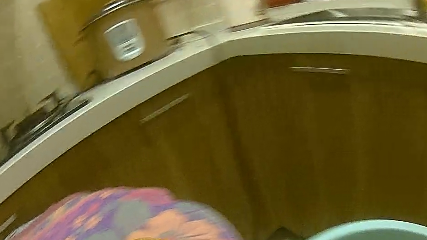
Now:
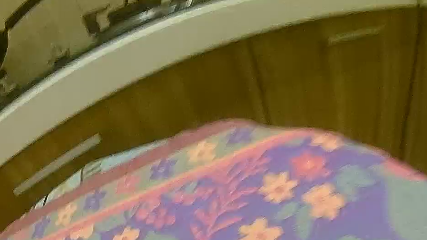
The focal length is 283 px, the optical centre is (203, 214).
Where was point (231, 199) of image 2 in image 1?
[63, 230]
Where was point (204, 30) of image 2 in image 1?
[59, 141]
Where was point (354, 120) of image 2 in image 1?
[188, 166]
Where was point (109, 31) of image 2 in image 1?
[16, 141]
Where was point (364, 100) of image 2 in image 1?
[191, 149]
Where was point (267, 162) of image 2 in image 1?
[80, 210]
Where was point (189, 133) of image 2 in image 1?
[55, 204]
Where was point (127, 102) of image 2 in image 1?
[26, 193]
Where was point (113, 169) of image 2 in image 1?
[22, 231]
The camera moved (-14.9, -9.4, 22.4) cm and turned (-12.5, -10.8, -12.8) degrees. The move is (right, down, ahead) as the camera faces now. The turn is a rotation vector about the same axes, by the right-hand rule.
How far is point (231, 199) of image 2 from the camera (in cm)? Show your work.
Same point in image 1: (63, 230)
Lens distortion: too large to triangulate
Estimated depth ≈ 20.1 cm
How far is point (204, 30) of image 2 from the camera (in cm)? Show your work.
Same point in image 1: (59, 141)
Lens distortion: too large to triangulate
Estimated depth ≈ 28.6 cm
